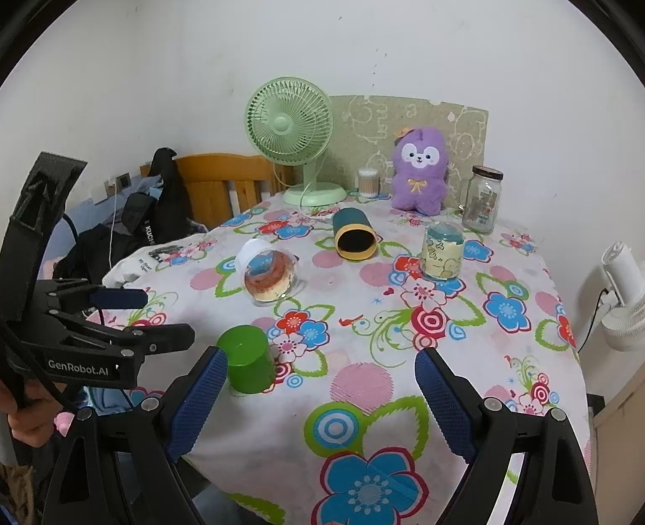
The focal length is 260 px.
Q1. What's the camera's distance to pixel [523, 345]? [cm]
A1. 23.4

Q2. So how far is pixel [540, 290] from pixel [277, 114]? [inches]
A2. 24.2

